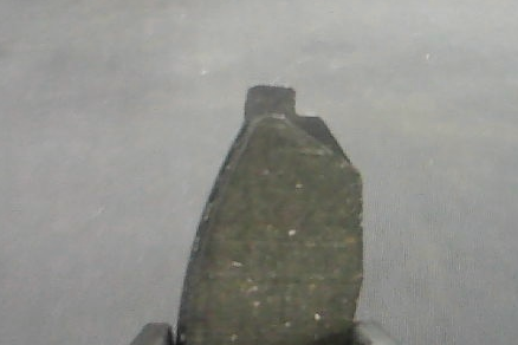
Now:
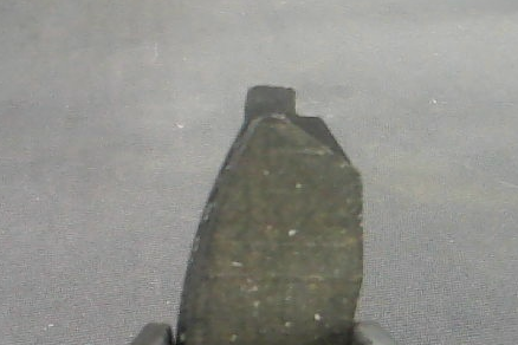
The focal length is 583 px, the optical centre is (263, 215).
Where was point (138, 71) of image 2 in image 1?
[167, 29]
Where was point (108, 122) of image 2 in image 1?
[141, 68]
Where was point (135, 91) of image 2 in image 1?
[164, 45]
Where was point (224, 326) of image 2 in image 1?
moved
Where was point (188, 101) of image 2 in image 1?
[210, 53]
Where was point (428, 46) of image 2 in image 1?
[426, 13]
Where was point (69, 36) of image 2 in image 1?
[105, 0]
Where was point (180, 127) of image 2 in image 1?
[204, 72]
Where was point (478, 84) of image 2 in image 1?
[468, 44]
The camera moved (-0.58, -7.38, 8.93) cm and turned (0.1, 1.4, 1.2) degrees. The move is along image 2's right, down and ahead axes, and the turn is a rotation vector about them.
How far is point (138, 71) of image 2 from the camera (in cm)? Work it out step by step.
Same point in image 1: (167, 29)
Lens distortion: small
With the camera's turn undone = (167, 29) rotated by (-0.1, -1.4, -1.2) degrees = (148, 32)
Shift in y = 32 − 71 = -39 px
Pixels from centre = 32 − 215 = -183 px
Depth = (focal length × move down − pixels from centre × move ahead) ÷ shift = (583 × (-7.38) − (-183) × 8.93) ÷ (-39) = (-4302.54 − (-1634.19)) ÷ (-39) = -2668.35 ÷ (-39) = 68.4 cm
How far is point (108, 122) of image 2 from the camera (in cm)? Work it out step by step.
Same point in image 1: (141, 68)
Lens distortion: small
With the camera's turn undone = (141, 68) rotated by (-0.1, -1.4, -1.2) degrees = (123, 71)
Shift in y = 71 − 122 = -51 px
Pixels from centre = 71 − 215 = -144 px
Depth = (focal length × move down − pixels from centre × move ahead) ÷ shift = (583 × (-7.38) − (-144) × 8.93) ÷ (-51) = (-4302.54 − (-1285.92)) ÷ (-51) = -3016.62 ÷ (-51) = 59.1 cm
